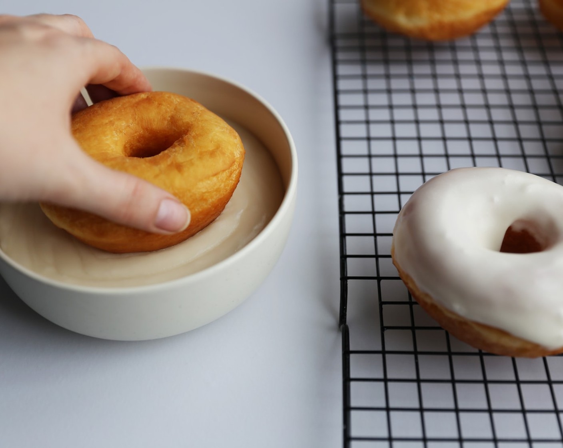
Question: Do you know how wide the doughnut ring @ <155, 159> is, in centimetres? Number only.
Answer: 8.7

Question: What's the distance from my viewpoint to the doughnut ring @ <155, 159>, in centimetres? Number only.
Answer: 34.1

